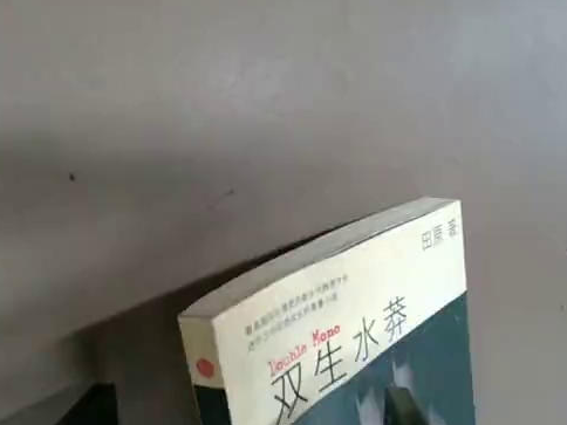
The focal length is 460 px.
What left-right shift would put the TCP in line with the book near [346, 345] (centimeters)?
right: 3.4
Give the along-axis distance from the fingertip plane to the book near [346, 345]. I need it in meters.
0.019
